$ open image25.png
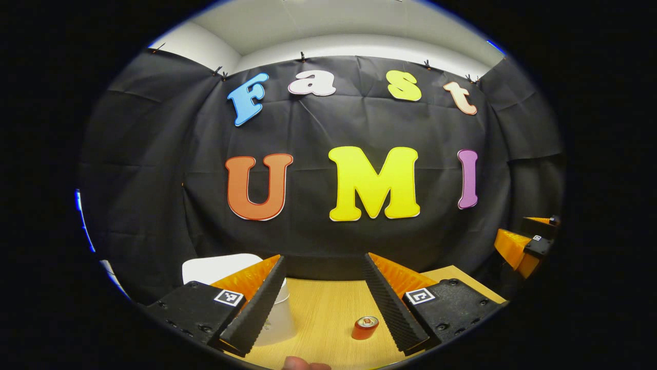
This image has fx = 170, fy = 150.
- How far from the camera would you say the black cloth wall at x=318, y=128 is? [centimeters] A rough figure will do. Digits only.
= 63
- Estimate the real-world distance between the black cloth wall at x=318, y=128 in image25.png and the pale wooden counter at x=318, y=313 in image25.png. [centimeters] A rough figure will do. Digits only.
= 79
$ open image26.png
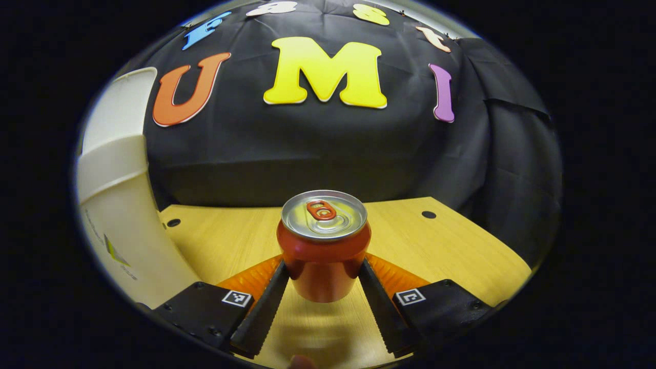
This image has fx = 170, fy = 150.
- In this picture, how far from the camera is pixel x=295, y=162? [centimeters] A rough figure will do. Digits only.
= 44
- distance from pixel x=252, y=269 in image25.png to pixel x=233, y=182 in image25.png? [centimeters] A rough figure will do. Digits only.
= 63
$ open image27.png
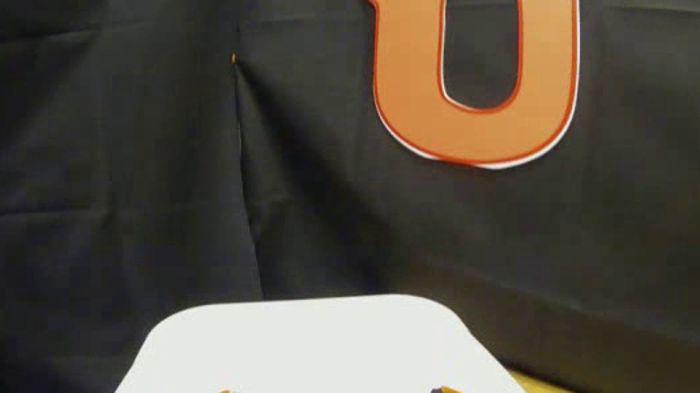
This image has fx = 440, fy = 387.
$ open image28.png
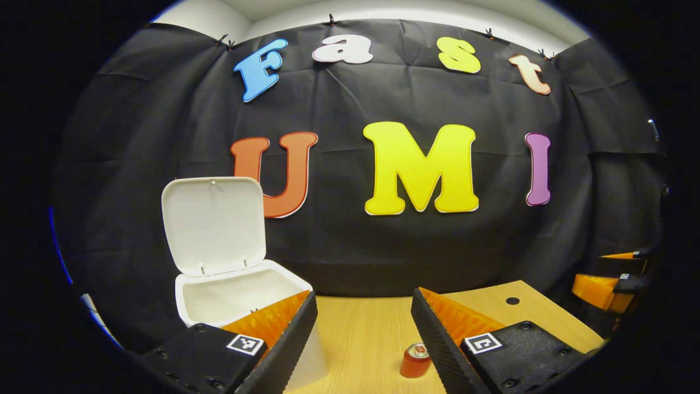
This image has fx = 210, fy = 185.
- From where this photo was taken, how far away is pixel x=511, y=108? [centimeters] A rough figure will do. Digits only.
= 52
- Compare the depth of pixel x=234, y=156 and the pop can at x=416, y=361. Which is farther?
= pixel x=234, y=156
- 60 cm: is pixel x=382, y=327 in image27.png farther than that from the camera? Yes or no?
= no
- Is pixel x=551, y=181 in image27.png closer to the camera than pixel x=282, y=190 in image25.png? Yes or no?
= yes
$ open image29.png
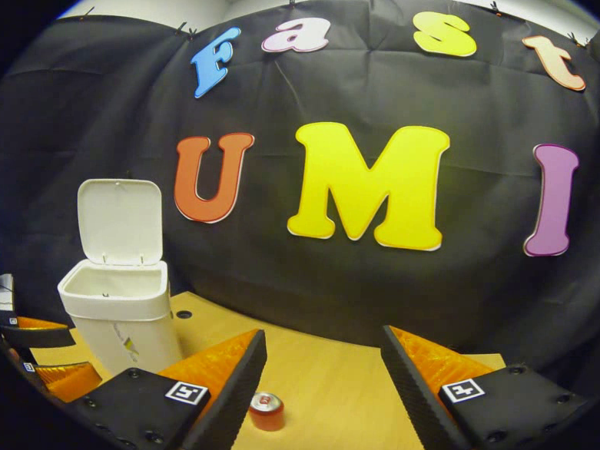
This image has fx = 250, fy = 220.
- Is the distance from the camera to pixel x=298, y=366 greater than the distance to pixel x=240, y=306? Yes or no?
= no
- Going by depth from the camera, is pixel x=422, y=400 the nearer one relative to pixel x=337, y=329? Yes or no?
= yes
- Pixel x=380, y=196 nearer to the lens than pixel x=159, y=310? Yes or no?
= no
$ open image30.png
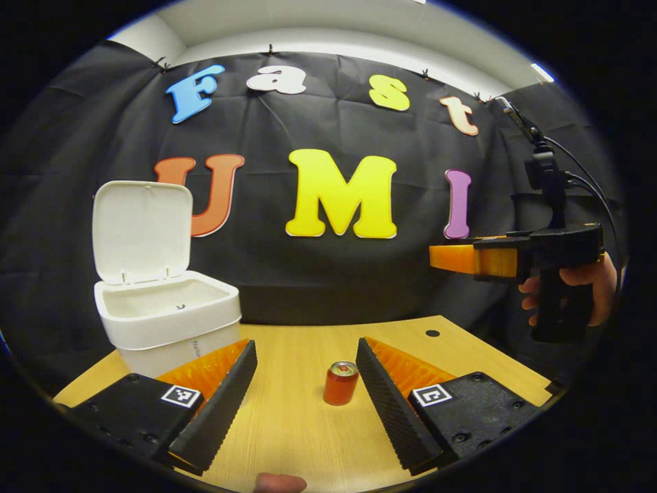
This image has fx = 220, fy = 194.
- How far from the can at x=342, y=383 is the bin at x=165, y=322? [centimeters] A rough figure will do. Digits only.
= 32
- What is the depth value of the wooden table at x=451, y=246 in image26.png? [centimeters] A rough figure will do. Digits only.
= 32
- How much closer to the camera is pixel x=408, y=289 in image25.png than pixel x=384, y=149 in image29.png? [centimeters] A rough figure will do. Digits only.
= 43
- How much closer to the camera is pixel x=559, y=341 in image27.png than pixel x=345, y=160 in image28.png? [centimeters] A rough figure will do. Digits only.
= 15
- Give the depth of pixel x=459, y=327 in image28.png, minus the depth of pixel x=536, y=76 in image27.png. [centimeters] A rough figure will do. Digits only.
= -35
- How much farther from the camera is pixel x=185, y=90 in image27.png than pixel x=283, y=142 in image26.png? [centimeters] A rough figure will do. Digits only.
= 29
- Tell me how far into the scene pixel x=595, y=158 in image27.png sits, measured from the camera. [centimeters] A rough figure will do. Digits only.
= 39
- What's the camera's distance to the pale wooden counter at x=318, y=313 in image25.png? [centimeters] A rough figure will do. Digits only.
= 40
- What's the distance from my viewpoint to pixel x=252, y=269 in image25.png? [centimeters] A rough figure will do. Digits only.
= 11
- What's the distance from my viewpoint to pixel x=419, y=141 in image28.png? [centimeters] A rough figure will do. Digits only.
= 58
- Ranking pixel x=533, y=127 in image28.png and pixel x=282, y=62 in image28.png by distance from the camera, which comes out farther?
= pixel x=282, y=62 in image28.png
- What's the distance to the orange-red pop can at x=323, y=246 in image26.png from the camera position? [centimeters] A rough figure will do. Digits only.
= 9
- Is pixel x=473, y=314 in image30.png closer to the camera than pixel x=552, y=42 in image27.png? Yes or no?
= no
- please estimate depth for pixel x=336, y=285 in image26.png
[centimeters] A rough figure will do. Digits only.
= 10
